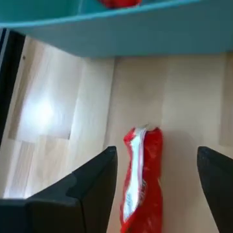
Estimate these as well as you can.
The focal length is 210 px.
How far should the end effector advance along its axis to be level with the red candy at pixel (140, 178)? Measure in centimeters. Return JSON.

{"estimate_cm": 1.9}

